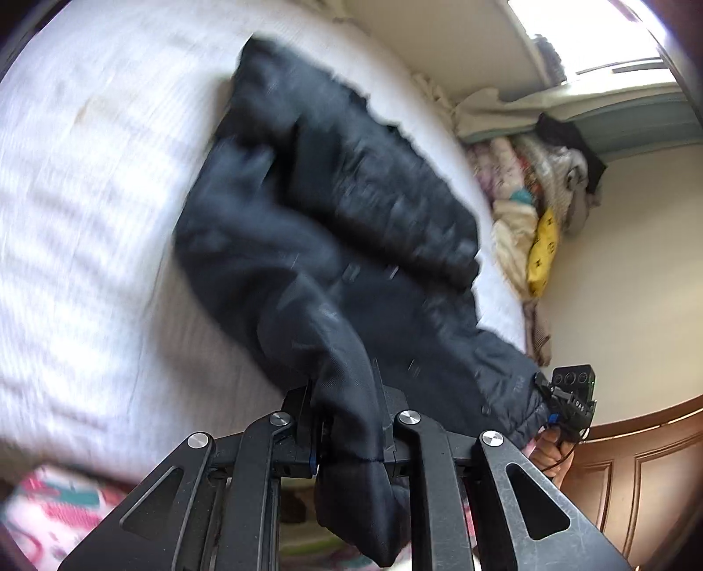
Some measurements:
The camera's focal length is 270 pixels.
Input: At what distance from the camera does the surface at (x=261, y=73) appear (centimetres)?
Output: 19.1
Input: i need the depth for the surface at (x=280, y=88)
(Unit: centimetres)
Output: 20.0
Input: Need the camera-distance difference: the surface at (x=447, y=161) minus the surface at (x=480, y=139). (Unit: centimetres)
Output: -16.0
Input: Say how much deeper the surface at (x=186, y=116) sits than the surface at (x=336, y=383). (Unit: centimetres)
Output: 10.3
